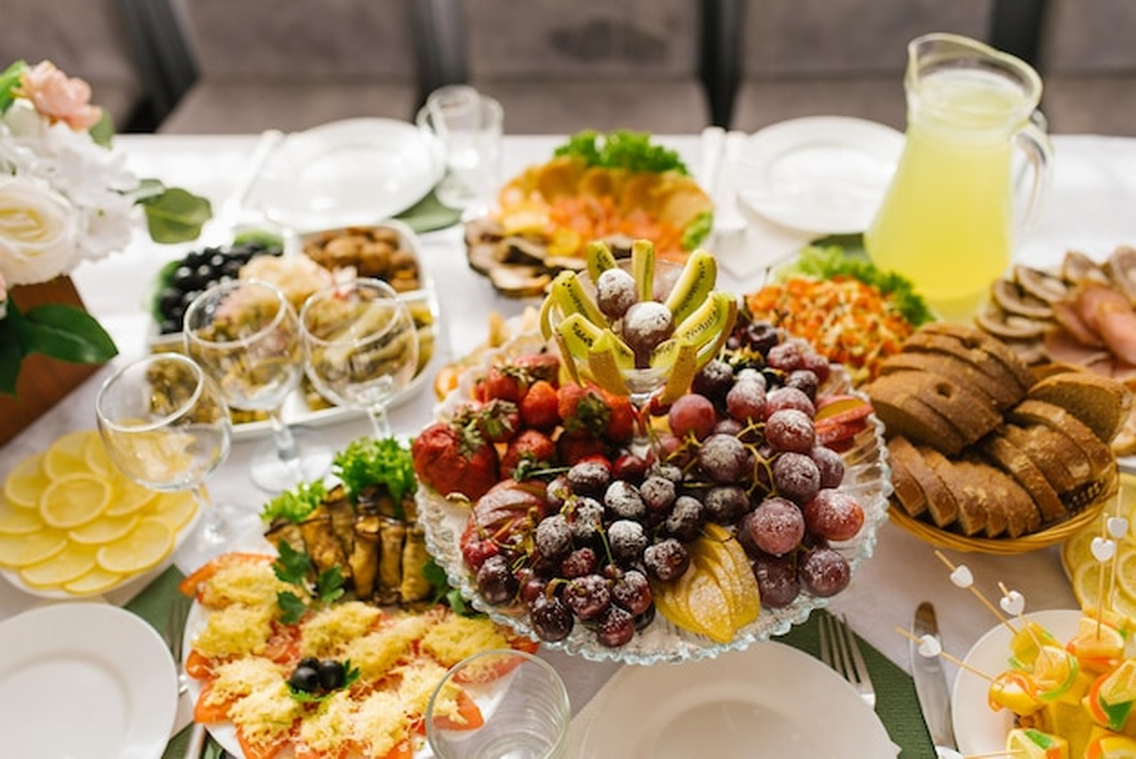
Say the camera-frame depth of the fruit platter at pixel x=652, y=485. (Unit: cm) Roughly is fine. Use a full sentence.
The distance between the lens and the fruit platter at pixel x=652, y=485 is 104 cm.
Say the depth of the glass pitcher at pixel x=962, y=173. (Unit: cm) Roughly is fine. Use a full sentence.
The distance between the lens and the glass pitcher at pixel x=962, y=173 is 129 cm.
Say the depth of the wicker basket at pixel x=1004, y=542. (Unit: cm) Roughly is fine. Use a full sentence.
The distance between the lens and the wicker basket at pixel x=1004, y=542 is 111 cm.
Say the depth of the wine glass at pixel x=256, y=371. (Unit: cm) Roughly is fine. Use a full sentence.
The distance between the lens and the wine glass at pixel x=256, y=371 is 120 cm.
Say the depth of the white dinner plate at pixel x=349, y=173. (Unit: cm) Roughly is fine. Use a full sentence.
The distance between the lens and the white dinner plate at pixel x=349, y=173 is 159 cm.
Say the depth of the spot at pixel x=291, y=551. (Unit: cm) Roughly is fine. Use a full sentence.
The distance between the lens and the spot at pixel x=291, y=551 is 115 cm.
